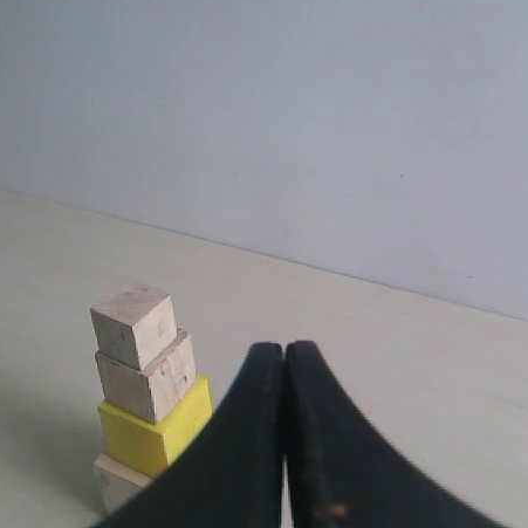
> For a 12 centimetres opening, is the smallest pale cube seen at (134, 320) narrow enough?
Yes
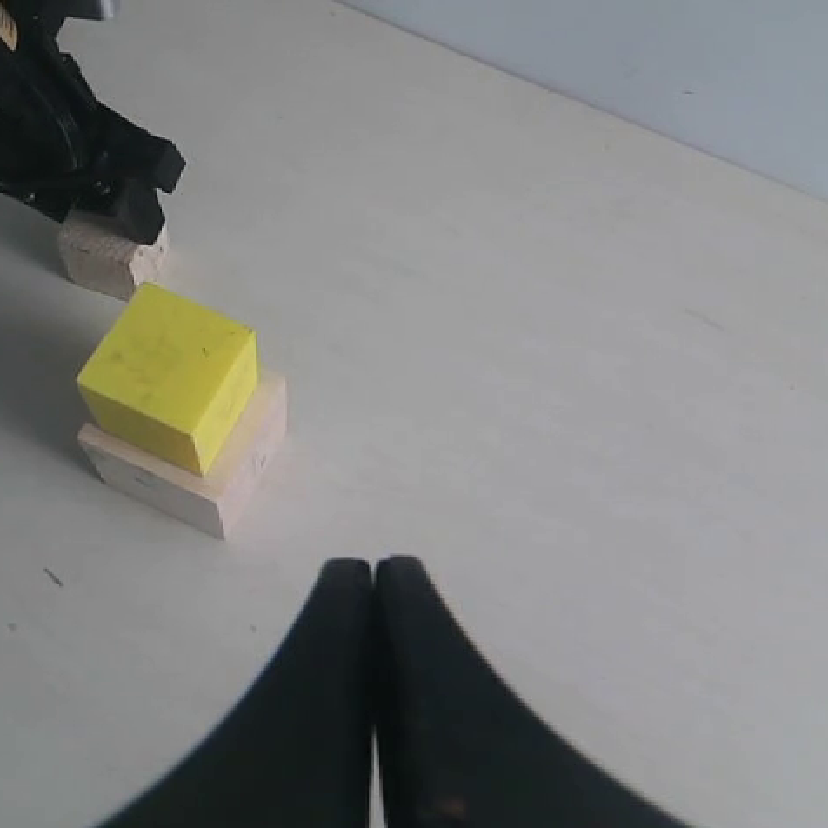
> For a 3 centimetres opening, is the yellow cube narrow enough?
No
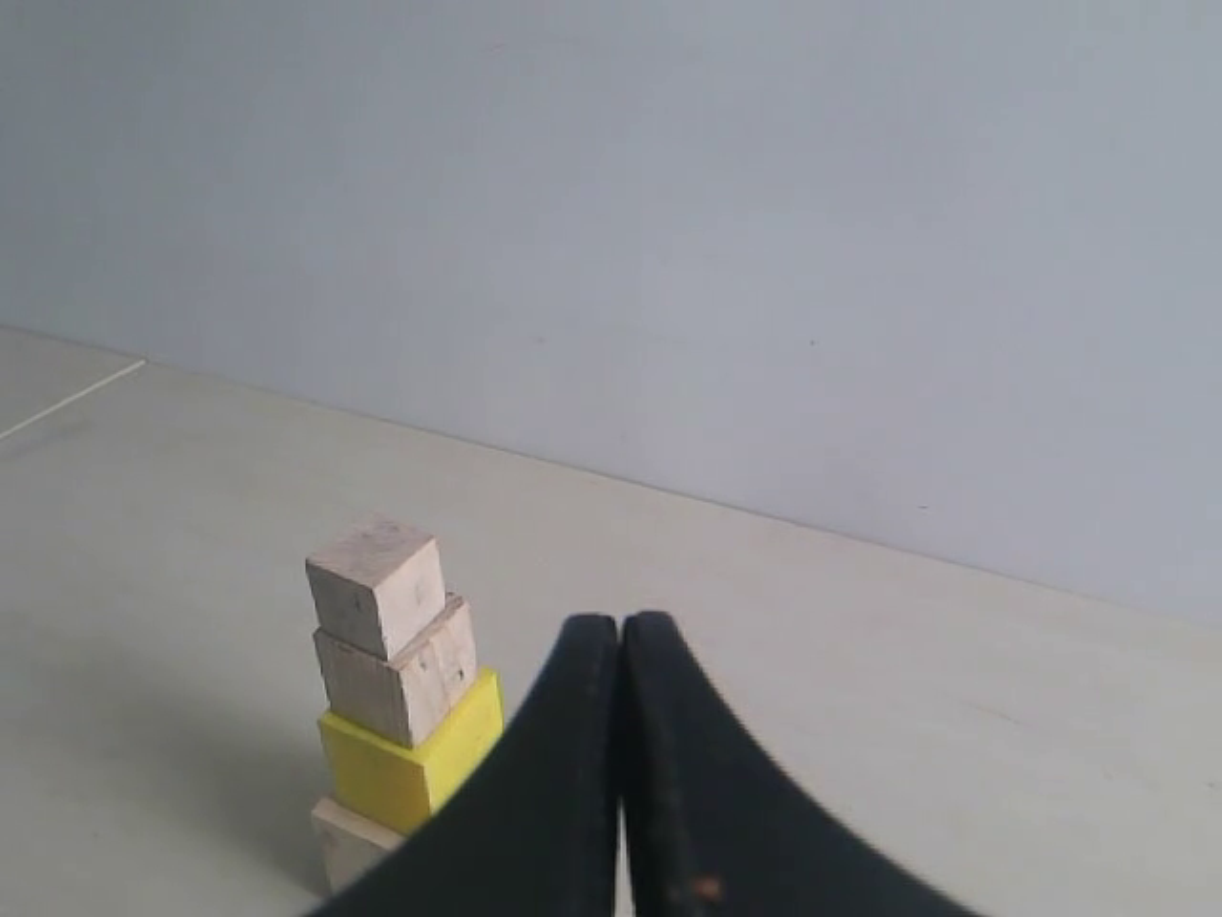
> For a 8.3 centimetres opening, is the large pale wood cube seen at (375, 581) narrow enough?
Yes
